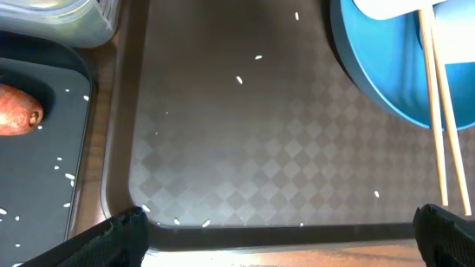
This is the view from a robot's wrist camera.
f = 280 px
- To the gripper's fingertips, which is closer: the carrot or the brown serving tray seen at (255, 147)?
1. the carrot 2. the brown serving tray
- 2. the brown serving tray
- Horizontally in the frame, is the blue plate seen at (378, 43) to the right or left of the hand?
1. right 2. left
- 1. right
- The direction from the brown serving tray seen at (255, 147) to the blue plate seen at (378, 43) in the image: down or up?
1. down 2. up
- 2. up
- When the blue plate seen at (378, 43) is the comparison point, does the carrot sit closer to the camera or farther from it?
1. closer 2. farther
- 1. closer
